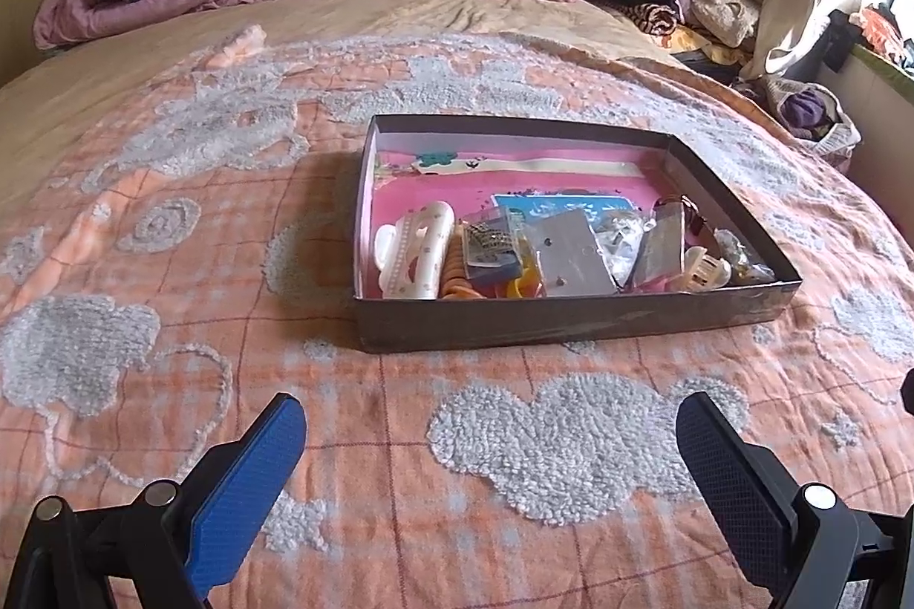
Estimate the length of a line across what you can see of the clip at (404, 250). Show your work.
True size ~ 4.1 cm
Opposite edges: (373, 250), (446, 250)
Apparent size = 446 - 373 = 73 px
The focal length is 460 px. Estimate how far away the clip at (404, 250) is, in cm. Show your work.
Depth = focal length * true size / apparent size = 460 * 4.1 / 73 = 25.8 cm
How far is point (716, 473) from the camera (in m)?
0.085
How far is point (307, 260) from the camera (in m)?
0.286
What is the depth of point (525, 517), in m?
0.185
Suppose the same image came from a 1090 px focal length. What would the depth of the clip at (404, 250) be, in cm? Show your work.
Depth = focal length * true size / apparent size = 1090 * 4.1 / 73 = 61.2 cm
